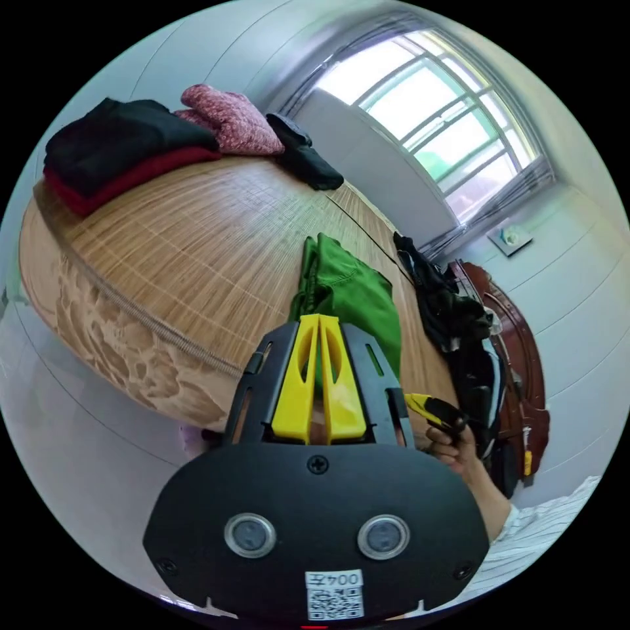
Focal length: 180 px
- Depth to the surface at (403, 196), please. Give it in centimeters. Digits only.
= 254.1
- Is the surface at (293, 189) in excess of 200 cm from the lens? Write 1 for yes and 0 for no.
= 0
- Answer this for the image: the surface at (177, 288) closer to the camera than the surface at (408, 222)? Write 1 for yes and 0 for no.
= 1
